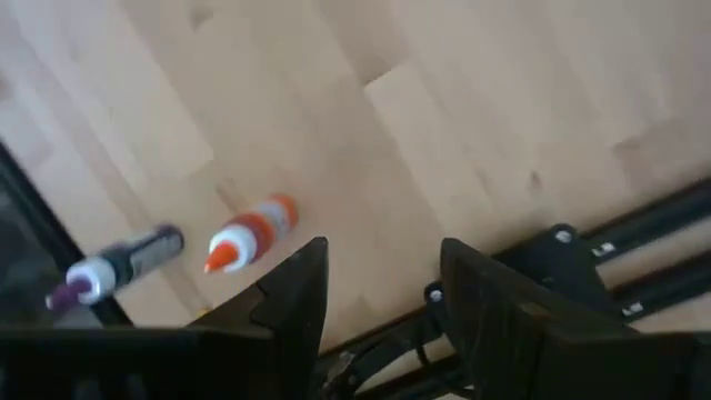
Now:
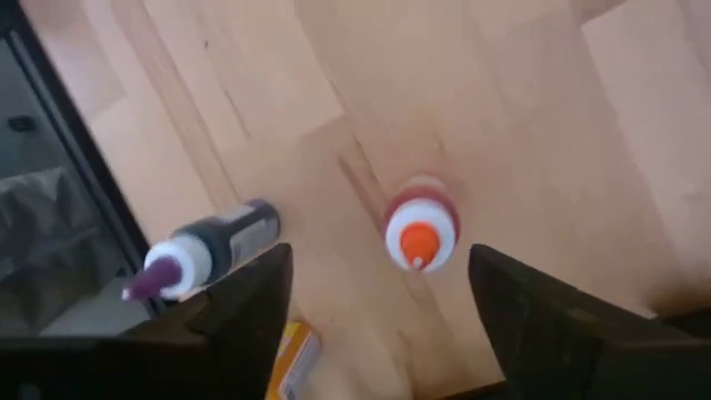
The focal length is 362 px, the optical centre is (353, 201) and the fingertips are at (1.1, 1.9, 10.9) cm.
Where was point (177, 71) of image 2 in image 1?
[91, 131]
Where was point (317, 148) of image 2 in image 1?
[199, 183]
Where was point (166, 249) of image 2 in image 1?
[79, 269]
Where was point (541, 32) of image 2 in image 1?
[338, 93]
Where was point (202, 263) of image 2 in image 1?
[107, 277]
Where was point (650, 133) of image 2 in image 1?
[421, 159]
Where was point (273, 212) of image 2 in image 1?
[174, 231]
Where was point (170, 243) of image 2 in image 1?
[83, 264]
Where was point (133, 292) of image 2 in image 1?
[56, 300]
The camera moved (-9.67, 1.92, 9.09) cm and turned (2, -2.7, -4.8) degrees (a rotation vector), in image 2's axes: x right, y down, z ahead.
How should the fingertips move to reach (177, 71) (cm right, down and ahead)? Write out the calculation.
Match in image 1: (91, 131)
Lens distortion: small
With the camera's turn undone = (91, 131) rotated by (-2, 2.7, 4.8) degrees = (124, 126)
Disparity in y = 126 − 71 = 55 px
Pixels from centre = 126 − 201 = -75 px
Depth = (focal length × move down − pixels from centre × move ahead) / disparity = (362 × 1.92 − (-75) × 9.09) / 55 = (695.04 − (-681.75)) / 55 = 1376.79 / 55 = 25.0 cm
Right of the camera ≈ -12.4 cm
Down from the camera ≈ -9.1 cm
From the fingertips = (right, down, depth) − fingertips = (-12.4, -9.1, 25.0) − (1.1, 1.9, 10.9) = (-13.5, -11.0, 14.1) cm
Between the fingers? no
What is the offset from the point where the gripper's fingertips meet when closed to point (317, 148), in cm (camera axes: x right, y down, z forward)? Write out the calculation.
Match in image 1: (199, 183)
Lens distortion: small
With the camera's turn undone = (199, 183) rotated by (-2, 2.7, 4.8) degrees = (220, 184)
Disparity in x = 220 − 317 = -97 px
Pixels from centre = 220 − 353 = -133 px
Depth = (focal length × move right − pixels from centre × move ahead) / disparity = (362 × (-9.67) − (-133) × 9.09) / (-97) = (-3500.54 − (-1208.97)) / (-97) = -2291.57 / (-97) = 23.6 cm
Right of the camera = (x − centre x) × depth / focal length = (317 − 353) × 23.6 / 362 = -2.3 cm
Down from the camera = (y − centre y) × depth / focal length = (148 − 201) × 23.6 / 362 = -3.5 cm
From the fingertips = (right, down, depth) − fingertips = (-2.3, -3.5, 23.6) − (1.1, 1.9, 10.9) = (-3.4, -5.4, 12.7) cm
Between the fingers? no
